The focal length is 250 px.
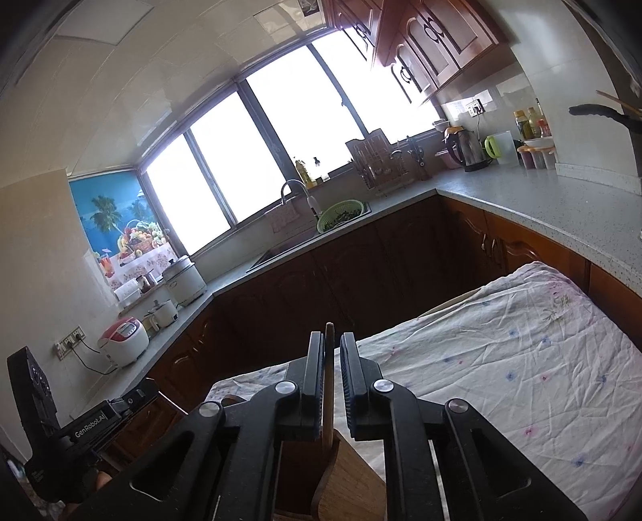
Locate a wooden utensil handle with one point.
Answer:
(330,361)

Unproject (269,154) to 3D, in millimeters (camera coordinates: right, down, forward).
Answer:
(-460, -975, 1792)

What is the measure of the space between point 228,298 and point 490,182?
1488mm

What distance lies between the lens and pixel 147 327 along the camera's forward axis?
120.6cm

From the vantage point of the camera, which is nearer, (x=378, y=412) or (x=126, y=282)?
(x=378, y=412)

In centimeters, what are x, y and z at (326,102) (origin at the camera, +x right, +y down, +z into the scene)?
(-0.3, -133.6, 157.8)

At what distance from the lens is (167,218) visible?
2.056 m

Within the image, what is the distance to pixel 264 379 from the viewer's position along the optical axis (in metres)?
0.474

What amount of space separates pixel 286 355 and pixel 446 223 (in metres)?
1.251

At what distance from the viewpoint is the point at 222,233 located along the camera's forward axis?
206.2 cm

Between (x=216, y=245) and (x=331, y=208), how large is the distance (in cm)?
109.4

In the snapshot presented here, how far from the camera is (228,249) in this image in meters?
1.962

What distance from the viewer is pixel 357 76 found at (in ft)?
4.772

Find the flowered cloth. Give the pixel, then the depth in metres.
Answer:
(502, 361), 0.248 metres

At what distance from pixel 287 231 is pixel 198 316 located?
0.890 m

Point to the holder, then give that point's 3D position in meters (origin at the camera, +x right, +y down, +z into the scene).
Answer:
(345, 485), at (0.013, 0.147, 0.125)

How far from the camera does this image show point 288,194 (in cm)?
177.3

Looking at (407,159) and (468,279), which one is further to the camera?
(407,159)

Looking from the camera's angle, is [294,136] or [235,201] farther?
[235,201]

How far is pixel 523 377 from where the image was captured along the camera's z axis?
0.207 m
